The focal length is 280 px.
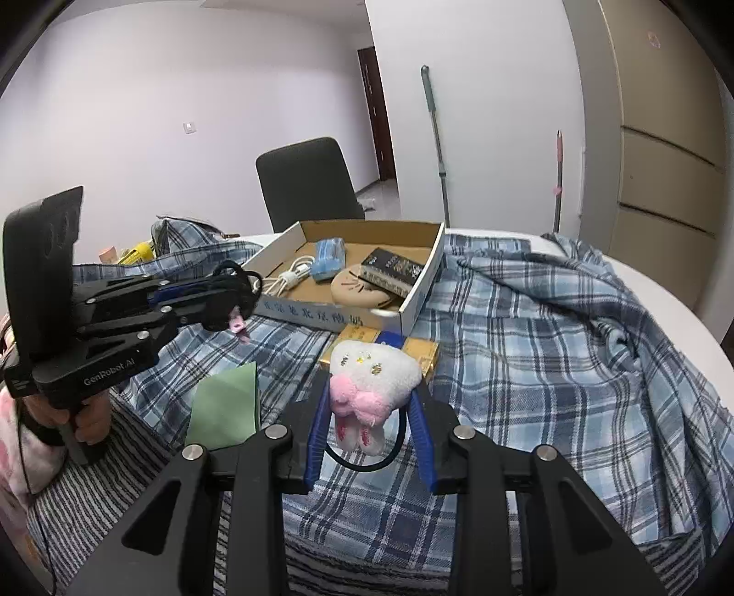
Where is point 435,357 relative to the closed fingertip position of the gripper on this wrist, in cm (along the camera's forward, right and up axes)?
(9.5, 5.6, -0.6)

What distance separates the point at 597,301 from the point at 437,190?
1275 mm

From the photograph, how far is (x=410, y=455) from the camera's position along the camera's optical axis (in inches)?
6.70

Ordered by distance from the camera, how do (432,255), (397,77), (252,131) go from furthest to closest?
(252,131) → (397,77) → (432,255)

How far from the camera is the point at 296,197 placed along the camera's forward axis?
1.093 metres

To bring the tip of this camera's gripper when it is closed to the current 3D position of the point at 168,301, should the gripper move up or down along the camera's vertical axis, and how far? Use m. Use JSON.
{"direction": "up", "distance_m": 0.040}

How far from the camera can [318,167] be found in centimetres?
101.9

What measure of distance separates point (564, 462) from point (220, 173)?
2.266 metres

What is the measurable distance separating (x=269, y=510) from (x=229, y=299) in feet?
0.488

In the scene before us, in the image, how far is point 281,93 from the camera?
6.628 ft

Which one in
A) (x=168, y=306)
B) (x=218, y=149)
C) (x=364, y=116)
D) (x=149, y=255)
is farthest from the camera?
(x=364, y=116)

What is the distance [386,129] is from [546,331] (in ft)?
13.831

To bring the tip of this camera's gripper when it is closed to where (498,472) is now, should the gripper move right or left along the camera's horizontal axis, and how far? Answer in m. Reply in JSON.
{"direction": "right", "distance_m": 0.034}

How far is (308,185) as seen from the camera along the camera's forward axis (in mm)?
1067

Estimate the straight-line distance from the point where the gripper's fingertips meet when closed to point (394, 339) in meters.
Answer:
0.115

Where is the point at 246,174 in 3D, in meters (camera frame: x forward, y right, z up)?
(1.955, -0.962, 1.065)

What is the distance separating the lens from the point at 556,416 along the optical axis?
0.153 metres

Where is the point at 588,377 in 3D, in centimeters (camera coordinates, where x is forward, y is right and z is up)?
(17.8, 18.8, -6.0)

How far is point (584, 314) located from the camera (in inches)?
8.34

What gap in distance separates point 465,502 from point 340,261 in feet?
1.065

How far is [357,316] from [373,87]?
4331 mm

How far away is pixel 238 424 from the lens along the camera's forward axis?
0.639 ft

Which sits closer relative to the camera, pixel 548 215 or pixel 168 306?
pixel 168 306

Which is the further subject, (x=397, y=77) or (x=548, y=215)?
(x=548, y=215)

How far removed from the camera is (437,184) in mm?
1297

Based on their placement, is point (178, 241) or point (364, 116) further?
point (364, 116)

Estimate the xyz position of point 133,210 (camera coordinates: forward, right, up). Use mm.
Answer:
(1178, -1384, 572)
